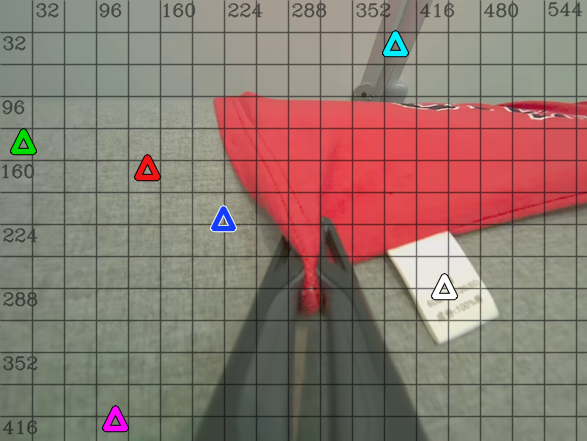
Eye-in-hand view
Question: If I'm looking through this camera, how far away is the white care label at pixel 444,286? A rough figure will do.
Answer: 10 centimeters.

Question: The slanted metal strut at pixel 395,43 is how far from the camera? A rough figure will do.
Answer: 44 centimeters.

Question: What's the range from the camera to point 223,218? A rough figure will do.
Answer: 11 centimeters.

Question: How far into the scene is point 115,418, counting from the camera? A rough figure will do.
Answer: 7 centimeters.

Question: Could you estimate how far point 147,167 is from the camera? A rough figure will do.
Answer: 12 centimeters.

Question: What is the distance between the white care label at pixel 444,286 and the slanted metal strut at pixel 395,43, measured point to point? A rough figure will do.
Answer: 46 centimeters.

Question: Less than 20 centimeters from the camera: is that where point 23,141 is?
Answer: Yep.

